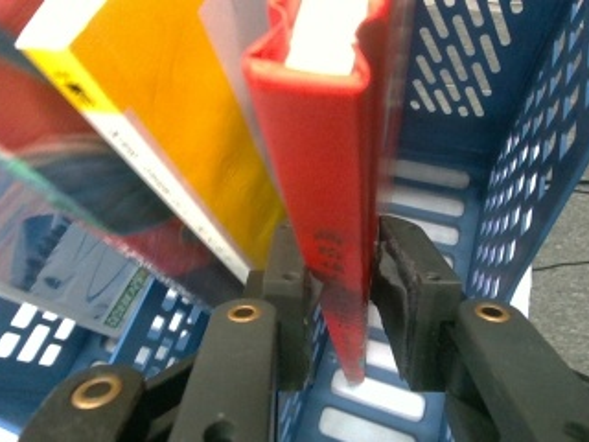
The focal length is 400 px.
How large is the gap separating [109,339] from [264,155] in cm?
20.0

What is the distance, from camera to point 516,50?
0.698ft

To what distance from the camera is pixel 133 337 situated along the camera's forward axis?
0.665 feet

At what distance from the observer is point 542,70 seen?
19.4 centimetres

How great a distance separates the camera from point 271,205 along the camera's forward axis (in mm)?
196

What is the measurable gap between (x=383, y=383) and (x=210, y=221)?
0.166m

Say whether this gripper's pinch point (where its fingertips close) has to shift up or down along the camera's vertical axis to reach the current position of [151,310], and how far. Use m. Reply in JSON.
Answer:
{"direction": "down", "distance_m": 0.040}

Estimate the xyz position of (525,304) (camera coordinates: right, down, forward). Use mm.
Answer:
(148, 54, 251)

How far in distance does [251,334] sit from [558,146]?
0.136 meters

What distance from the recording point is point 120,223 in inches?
5.40

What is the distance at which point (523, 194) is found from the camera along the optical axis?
175 mm

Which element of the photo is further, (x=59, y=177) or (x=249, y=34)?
(x=249, y=34)

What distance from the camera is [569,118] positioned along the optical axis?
13.4 centimetres

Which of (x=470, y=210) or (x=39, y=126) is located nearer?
(x=39, y=126)

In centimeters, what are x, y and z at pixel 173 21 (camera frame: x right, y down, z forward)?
(-3.2, -5.3, 10.7)

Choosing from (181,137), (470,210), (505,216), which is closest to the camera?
(181,137)

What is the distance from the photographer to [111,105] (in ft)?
0.319

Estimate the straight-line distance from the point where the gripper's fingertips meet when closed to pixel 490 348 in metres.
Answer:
0.057

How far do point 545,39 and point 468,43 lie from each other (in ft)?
0.124

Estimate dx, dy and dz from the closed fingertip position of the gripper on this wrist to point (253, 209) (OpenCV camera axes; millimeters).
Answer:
(-31, -12, 66)

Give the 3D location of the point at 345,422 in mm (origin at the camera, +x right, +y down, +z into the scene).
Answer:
(31, 123, 243)

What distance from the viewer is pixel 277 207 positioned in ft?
0.664

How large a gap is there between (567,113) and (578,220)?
96.0cm

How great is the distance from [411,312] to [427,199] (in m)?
0.237

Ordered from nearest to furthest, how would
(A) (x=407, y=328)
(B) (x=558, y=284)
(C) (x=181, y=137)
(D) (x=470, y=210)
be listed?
1. (A) (x=407, y=328)
2. (C) (x=181, y=137)
3. (D) (x=470, y=210)
4. (B) (x=558, y=284)

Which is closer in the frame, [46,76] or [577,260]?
[46,76]

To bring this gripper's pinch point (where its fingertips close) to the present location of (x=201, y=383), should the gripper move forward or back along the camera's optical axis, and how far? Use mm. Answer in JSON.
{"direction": "back", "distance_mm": 58}
